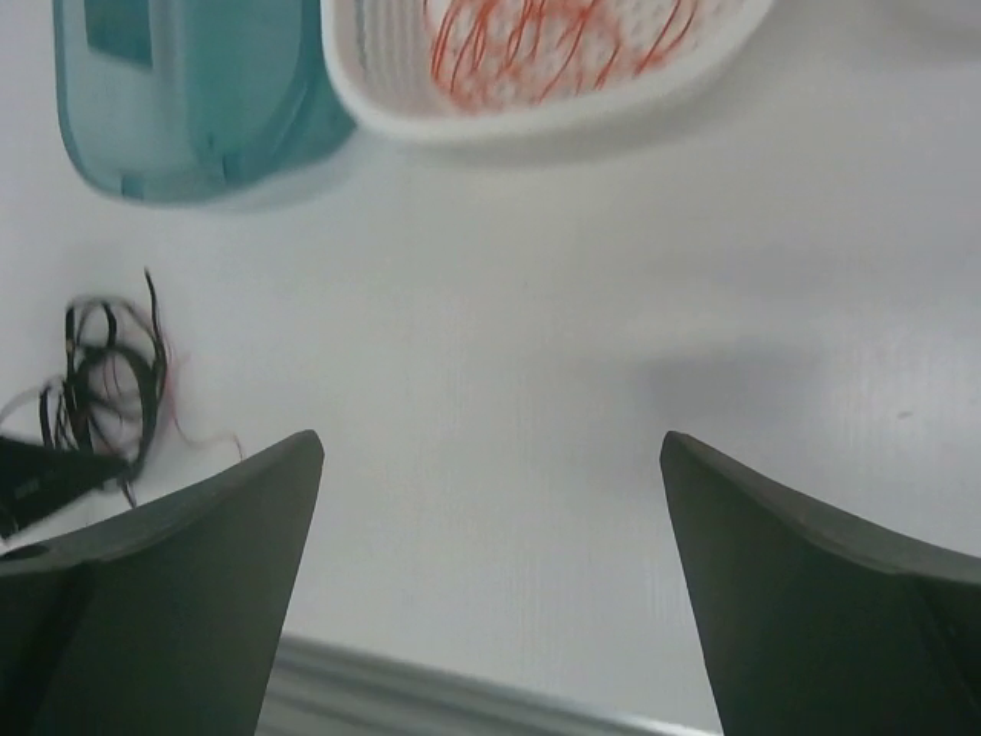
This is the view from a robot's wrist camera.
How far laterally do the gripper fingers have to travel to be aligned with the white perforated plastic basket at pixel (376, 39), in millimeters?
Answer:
About 68 mm left.
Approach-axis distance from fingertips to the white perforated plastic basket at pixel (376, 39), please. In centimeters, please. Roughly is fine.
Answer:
Looks like 30 cm.
